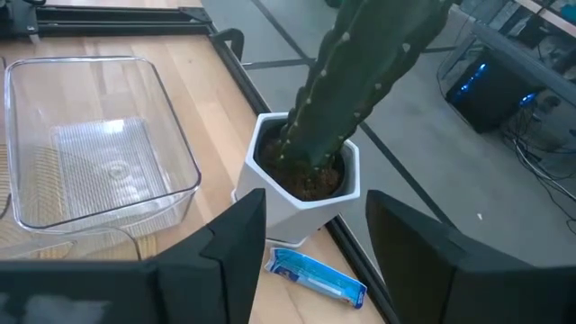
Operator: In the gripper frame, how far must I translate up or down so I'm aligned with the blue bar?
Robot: Down by 20.7 cm.
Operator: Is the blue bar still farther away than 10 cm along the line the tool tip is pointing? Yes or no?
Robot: Yes.
